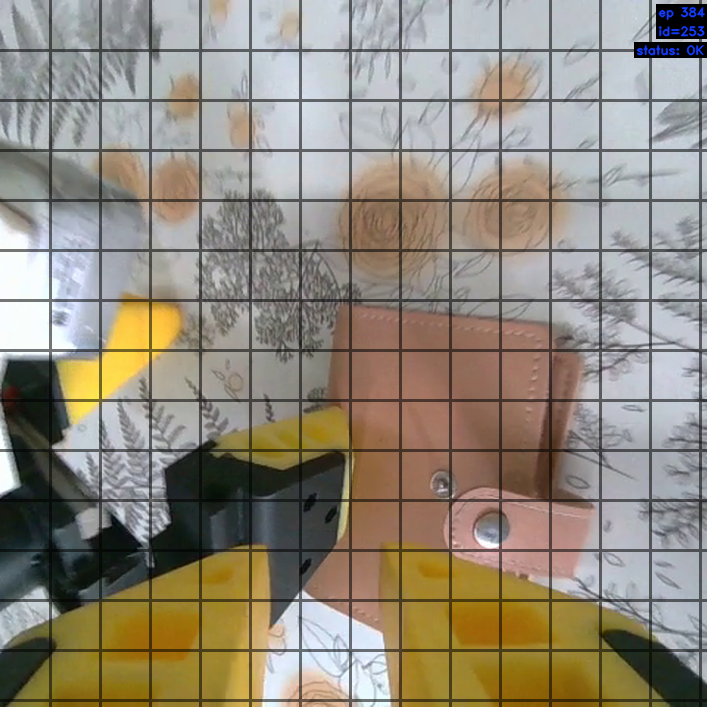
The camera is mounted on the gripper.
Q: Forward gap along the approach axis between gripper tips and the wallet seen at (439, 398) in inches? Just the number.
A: 3.4
